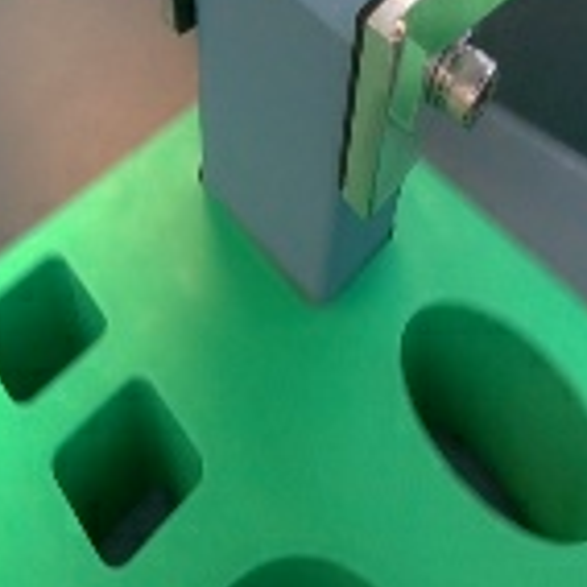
Q1. Tell me the distance from the viewpoint to the point at (456, 101). Give it in inches. Round it. Return JSON.
A1. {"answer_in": 4}

Q2. From the camera's viewpoint, is the point at (26, 489) closer in than the point at (535, 39)? Return JSON.
A2. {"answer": true}

Q3. What is the Euclidean distance between the point at (287, 307) and the point at (535, 39), in inches? Round it. Return JSON.
A3. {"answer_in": 6}

